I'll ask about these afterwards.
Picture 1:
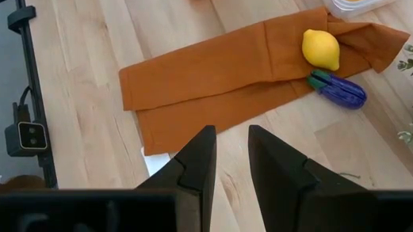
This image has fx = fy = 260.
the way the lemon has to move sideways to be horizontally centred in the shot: left.
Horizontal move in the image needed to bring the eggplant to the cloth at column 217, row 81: left.
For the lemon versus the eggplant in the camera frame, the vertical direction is up.
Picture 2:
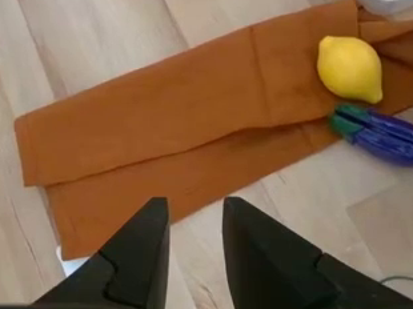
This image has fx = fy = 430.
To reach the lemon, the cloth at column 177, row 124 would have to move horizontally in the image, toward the right.
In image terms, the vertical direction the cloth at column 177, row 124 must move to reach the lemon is up.
